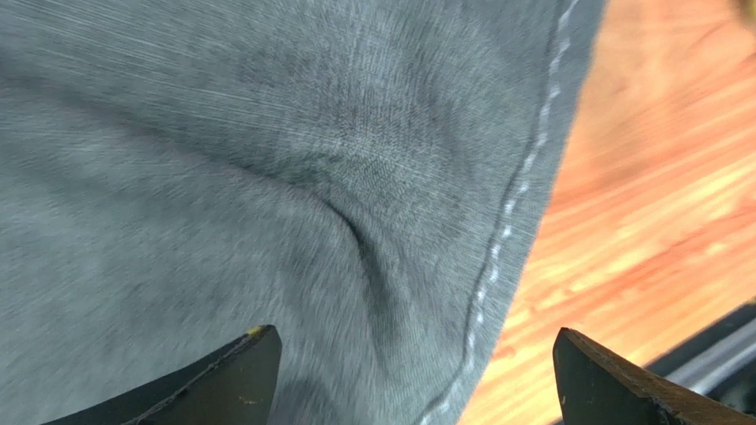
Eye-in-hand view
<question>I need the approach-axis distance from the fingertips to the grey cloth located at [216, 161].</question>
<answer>Along the gripper's pointing direction, the grey cloth located at [216, 161] lies ahead of the fingertips by 6.6 centimeters.</answer>
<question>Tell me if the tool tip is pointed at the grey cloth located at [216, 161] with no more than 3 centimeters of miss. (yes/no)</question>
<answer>No.</answer>
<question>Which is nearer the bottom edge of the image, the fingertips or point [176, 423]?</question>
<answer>Point [176, 423] is closer to the bottom edge than the fingertips.</answer>
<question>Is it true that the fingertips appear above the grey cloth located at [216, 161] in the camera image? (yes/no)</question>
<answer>No.</answer>
